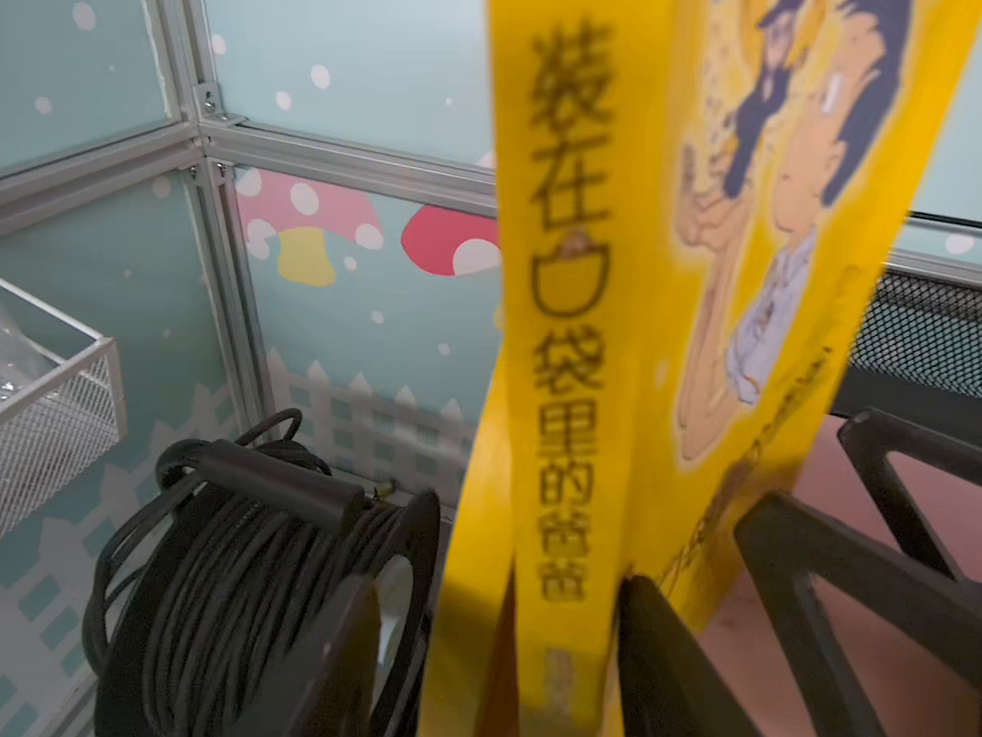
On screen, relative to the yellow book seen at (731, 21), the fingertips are lower.
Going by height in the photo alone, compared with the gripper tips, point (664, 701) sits lower.
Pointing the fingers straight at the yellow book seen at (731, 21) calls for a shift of 2.9cm right and 9.0cm up.
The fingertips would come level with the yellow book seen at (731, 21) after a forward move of 0.8cm.
